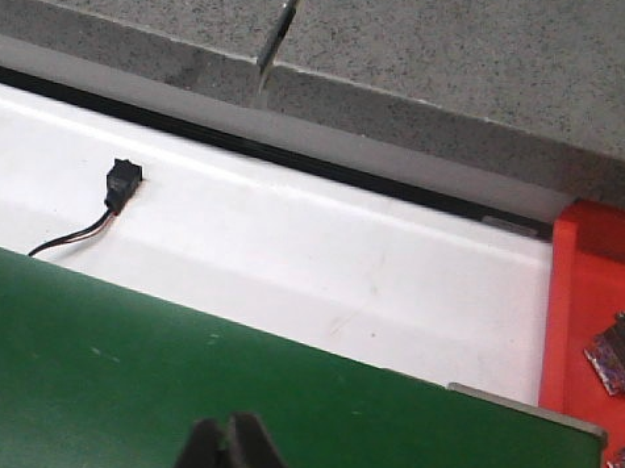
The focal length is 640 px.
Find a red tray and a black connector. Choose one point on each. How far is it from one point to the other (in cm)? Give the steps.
Red tray: pixel (598, 280), depth ≈ 43.5 cm
Black connector: pixel (124, 178), depth ≈ 45.4 cm
Gap in the image plane ≈ 32.9 cm
Depth gap = 45.4 - 43.5 = 1.9 cm
Total distance = √(gap in the image plane² + depth gap²) = √(32.9² + 1.9²) = 33.0 cm
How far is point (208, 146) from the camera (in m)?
0.49
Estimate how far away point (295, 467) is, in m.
0.30
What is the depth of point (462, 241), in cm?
44.9
